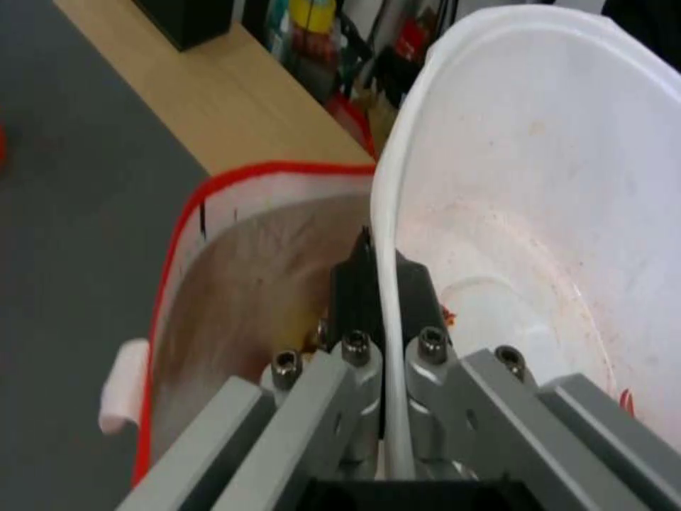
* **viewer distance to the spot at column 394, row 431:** 0.095 metres
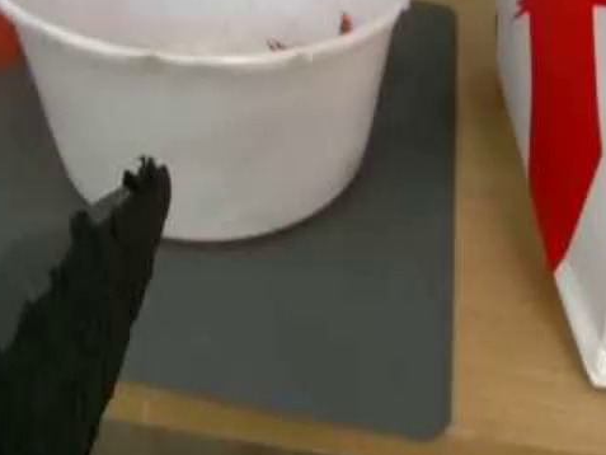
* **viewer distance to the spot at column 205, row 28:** 0.473 metres
